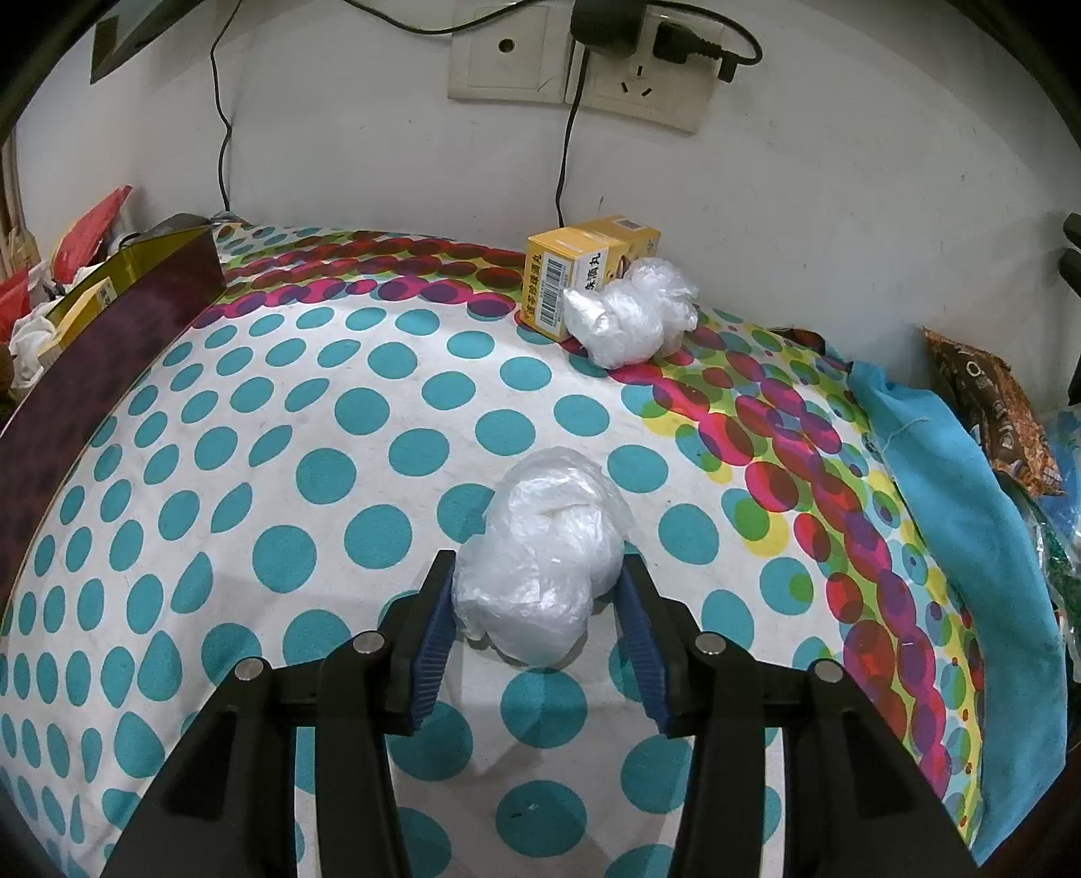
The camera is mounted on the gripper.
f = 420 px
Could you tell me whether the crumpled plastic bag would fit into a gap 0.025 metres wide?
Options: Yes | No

No

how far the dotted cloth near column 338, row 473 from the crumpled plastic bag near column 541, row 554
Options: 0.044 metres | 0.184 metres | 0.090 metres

0.090 metres

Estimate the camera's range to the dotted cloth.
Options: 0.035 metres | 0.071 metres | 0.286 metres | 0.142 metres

0.142 metres

